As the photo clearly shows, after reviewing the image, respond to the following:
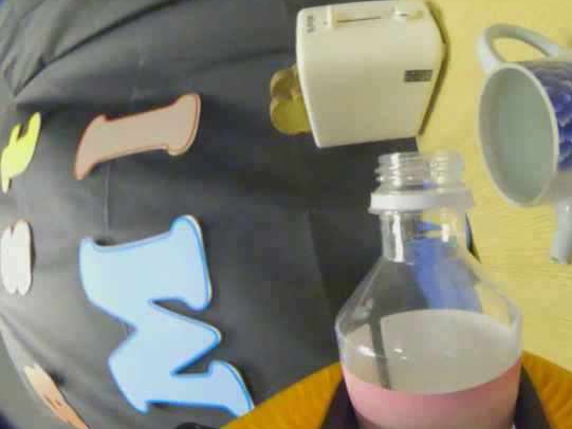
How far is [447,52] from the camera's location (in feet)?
1.010

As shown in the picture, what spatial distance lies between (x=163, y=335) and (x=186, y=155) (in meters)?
0.357

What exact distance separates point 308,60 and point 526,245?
11.81 inches

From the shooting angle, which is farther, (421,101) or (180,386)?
(180,386)

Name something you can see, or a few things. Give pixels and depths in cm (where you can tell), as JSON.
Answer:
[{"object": "blue cloth", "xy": [438, 267], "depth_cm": 9.1}, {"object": "white toaster", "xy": [370, 71], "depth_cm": 33.2}, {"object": "clear uncapped water bottle", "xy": [429, 352]}]

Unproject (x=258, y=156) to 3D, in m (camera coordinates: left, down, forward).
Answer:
(0.052, -0.111, 0.586)

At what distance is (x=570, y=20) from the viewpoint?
10.7 centimetres

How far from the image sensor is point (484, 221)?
1.005 feet

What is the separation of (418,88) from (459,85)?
0.197 feet

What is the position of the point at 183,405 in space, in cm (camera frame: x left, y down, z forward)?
(22.9, 37.3, 50.9)

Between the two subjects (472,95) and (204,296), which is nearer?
(472,95)

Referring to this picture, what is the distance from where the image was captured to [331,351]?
1.581 ft

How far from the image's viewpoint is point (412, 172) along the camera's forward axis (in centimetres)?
9.4

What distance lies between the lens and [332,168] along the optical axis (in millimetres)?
557

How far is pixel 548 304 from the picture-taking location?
20.1cm

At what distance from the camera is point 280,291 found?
52.0cm

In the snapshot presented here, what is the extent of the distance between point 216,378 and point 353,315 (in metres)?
0.510

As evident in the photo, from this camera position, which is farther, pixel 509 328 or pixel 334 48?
pixel 334 48
